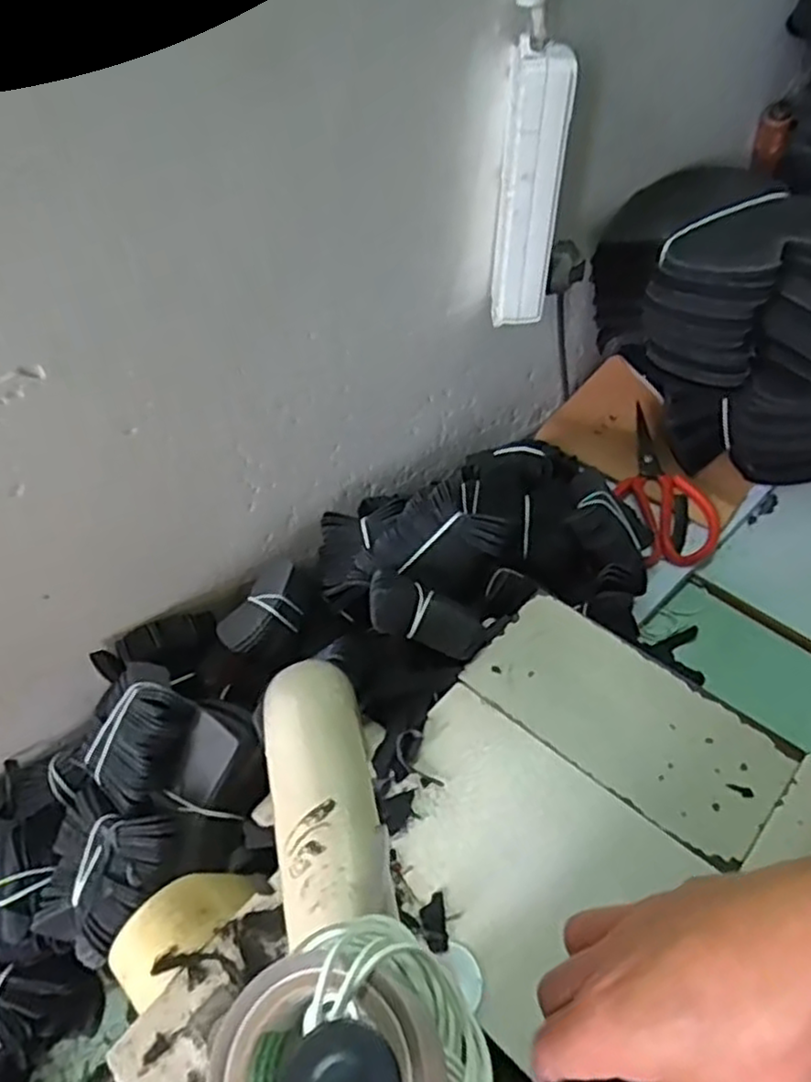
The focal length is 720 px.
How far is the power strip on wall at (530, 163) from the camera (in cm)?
49.3
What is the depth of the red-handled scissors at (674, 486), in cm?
70.4
